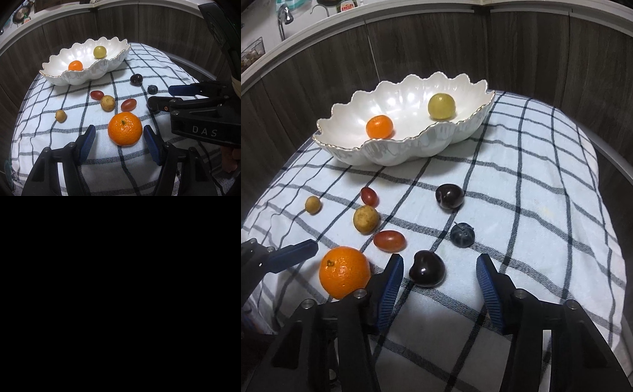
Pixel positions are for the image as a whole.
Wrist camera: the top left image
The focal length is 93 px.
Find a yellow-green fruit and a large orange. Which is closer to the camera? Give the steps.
Yellow-green fruit: at (99, 52), depth ≈ 27.2 cm
Large orange: at (124, 128), depth ≈ 10.0 cm
Depths: 10.0 < 27.2
Closer to the camera: large orange
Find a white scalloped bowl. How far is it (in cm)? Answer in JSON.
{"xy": [78, 75], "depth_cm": 15.6}
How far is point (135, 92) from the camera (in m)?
0.188
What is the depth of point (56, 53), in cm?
44.2
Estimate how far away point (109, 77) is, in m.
0.229
